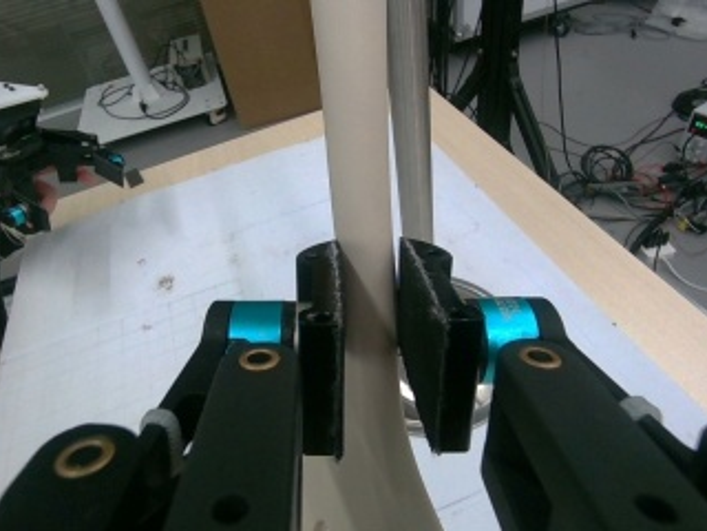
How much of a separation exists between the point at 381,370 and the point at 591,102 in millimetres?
1920

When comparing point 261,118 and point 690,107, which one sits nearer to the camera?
point 690,107

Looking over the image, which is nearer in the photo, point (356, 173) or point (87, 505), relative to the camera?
point (87, 505)

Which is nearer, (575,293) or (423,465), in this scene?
(423,465)

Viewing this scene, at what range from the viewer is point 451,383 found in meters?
0.079

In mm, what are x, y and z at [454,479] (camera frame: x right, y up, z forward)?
(63, -136, 310)

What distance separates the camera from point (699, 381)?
0.340 meters

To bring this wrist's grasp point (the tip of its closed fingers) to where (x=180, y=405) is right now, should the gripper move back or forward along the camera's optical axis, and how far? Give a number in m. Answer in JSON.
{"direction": "back", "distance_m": 0.045}

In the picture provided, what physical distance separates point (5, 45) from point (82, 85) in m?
0.377

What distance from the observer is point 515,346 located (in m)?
0.072

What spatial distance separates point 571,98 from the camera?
1782 millimetres

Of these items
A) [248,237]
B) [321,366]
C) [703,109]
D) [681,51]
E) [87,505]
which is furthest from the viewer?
[681,51]

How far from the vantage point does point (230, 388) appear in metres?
0.061

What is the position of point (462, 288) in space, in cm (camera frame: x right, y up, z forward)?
(9.2, -2.0, 41.5)

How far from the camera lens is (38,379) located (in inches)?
16.28

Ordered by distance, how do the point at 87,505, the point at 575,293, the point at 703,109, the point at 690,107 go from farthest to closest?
the point at 690,107, the point at 703,109, the point at 575,293, the point at 87,505

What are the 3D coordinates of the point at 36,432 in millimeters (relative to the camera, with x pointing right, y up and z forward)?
(-260, -137, 374)

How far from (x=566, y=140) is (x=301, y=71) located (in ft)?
3.443

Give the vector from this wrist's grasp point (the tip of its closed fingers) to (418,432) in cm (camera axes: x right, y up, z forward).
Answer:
(4.3, -10.8, 22.1)

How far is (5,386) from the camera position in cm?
41.4

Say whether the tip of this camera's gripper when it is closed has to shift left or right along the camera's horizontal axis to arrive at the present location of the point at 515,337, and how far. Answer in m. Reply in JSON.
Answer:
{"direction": "right", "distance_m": 0.025}

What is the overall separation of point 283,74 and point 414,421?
1.879m

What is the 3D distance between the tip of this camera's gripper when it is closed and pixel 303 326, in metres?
0.038

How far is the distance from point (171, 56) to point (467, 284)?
2326 mm

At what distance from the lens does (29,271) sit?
52.9 cm

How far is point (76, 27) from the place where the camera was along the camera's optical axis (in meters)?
2.331

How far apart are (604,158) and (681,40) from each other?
0.901 metres
